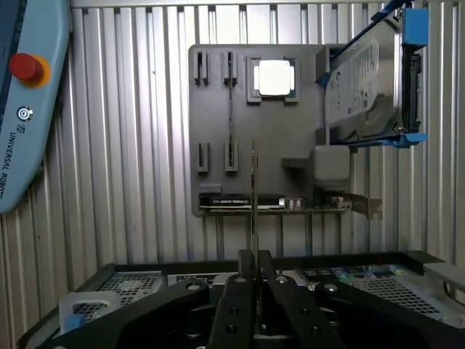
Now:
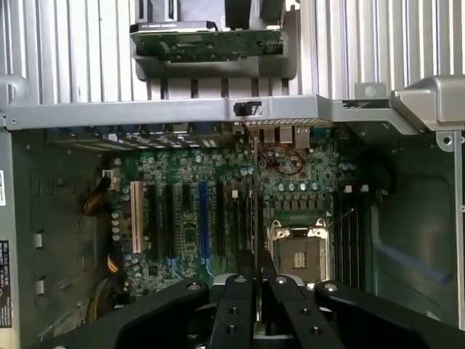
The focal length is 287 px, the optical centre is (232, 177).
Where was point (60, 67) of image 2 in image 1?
[115, 203]
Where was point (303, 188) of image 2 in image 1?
hidden
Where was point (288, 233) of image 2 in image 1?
out of view
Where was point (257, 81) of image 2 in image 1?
[311, 217]
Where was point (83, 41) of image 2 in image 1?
[137, 178]
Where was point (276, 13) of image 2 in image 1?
hidden
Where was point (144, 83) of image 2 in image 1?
[200, 220]
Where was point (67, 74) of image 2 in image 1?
[122, 210]
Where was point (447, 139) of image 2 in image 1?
out of view
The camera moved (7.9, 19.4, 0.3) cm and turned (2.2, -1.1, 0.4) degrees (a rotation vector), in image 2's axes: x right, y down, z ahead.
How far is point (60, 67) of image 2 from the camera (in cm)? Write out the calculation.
Match in image 1: (115, 203)
Lens distortion: small
With the camera's turn undone = (115, 203) rotated by (-2.2, 1.1, -0.4) degrees = (121, 215)
Disparity in y = 215 - 67 = 148 px
Pixels from centre = 215 - 177 = 38 px
Depth = (focal length × move down - pixels from centre × move ahead) / disparity = (287 × 19.4 - 38 × 0.3) / 148 = (5567.8 - 11.4) / 148 = 5556.4 / 148 = 37.5 cm
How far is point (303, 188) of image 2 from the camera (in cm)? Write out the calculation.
Match in image 1: hidden, so can't triangulate
Depth ≈ 34.8 cm
